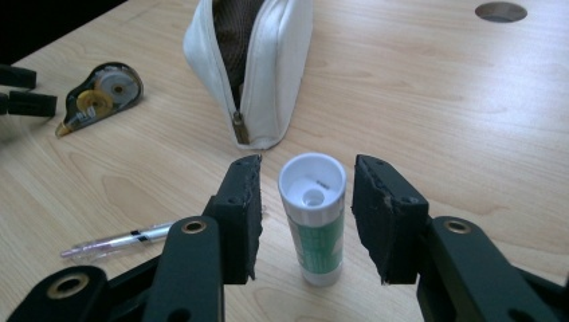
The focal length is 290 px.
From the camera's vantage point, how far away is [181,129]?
279mm

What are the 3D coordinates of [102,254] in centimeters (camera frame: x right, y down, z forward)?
(-13.0, 6.7, 20.8)

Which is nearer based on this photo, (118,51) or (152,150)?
(152,150)

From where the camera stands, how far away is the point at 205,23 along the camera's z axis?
185 millimetres

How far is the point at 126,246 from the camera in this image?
207 mm

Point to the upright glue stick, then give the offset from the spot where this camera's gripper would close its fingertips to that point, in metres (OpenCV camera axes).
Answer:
(313, 215), offset (0.001, 0.011, -0.019)

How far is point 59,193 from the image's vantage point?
0.25 meters

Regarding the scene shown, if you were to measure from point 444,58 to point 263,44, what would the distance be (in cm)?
20.9

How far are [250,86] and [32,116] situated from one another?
0.26 meters

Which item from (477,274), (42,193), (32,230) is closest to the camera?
(477,274)

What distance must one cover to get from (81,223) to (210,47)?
0.560 feet

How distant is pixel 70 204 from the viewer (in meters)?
0.24

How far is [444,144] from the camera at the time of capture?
8.87 inches

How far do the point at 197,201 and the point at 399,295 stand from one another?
5.96 inches

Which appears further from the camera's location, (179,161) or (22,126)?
(22,126)

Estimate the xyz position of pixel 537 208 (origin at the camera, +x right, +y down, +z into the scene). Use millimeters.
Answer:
(161, 31, 184)

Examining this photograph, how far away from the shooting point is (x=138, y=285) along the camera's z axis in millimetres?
64

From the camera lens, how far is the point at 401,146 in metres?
0.23
